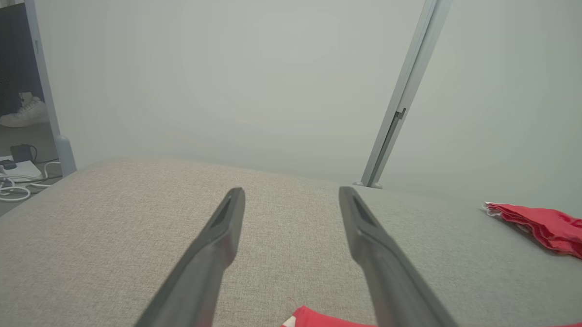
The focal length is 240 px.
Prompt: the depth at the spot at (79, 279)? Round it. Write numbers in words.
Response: twenty-one centimetres

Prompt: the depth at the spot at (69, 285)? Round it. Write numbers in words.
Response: twenty centimetres

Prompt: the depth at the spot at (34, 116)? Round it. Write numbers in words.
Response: one hundred forty-two centimetres

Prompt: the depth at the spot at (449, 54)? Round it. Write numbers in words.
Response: sixty-four centimetres

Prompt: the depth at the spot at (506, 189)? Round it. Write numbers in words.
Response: eighty-one centimetres

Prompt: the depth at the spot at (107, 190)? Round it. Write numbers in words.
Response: thirty-four centimetres

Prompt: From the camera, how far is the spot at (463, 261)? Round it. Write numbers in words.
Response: thirty centimetres

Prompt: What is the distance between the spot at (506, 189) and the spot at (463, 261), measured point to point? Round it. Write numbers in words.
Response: seventy-five centimetres

